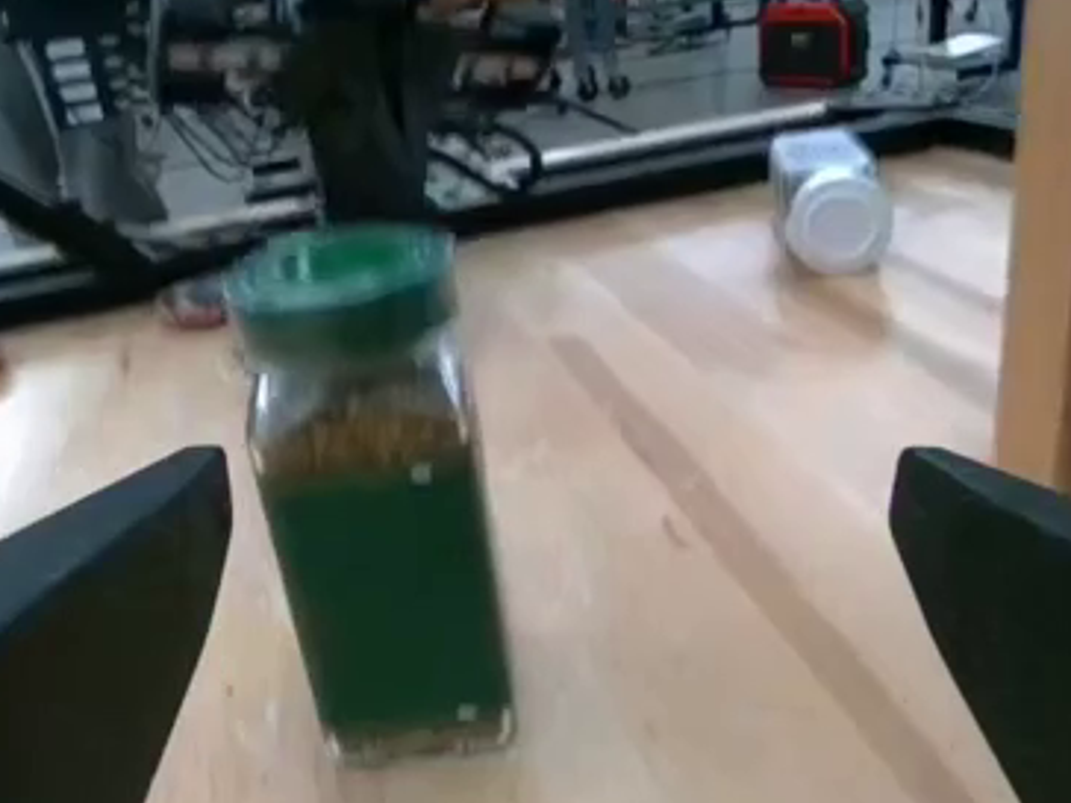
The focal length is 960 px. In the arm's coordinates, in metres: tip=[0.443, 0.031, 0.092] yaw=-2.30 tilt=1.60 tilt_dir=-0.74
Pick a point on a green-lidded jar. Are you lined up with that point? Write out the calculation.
Green-lidded jar: at (366, 430)
Where the gripper would land if lowered straight down: below the picture
Gap right in the picture ≈ -0.033 m
Gap up in the picture ≈ 0.062 m
Picture right, in the arm's axes = (cos(yaw), sin(yaw)) = (cos(-2.30), sin(-2.30)) = (-0.666, -0.746)
Picture up, in the arm's axes = (-sin(yaw), cos(yaw)) = (0.746, -0.666)
Move = gap right · picture right + gap up · picture up = -0.033 · (-0.666, -0.746) + 0.062 · (0.746, -0.666) = (0.068, -0.017) m
Goal = tip + move = (0.443, 0.031) + (0.068, -0.017) = (0.511, 0.014) m
Length of the move = √(0.068² + (-0.017)²) = 0.070 m
Lined up (within 0.02 m)? 0.070 ≥ 0.02, so no
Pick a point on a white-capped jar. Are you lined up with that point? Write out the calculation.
White-capped jar: at (822, 172)
Where the gripper would land if lowered straight down: below the picture
Gap right in the picture ≈ 0.140 m
Gap up in the picture ≈ 0.327 m
Picture right, in the arm's axes = (cos(yaw), sin(yaw)) = (cos(-2.30), sin(-2.30)) = (-0.666, -0.746)
Picture up, in the arm's axes = (-sin(yaw), cos(yaw)) = (0.746, -0.666)
Move = gap right · picture right + gap up · picture up = 0.140 · (-0.666, -0.746) + 0.327 · (0.746, -0.666) = (0.151, -0.322) m
Goal = tip + move = (0.443, 0.031) + (0.151, -0.322) = (0.594, -0.291) m
Length of the move = √(0.151² + (-0.322)²) = 0.356 m
Lined up (within 0.02 m)? 0.356 ≥ 0.02, so no
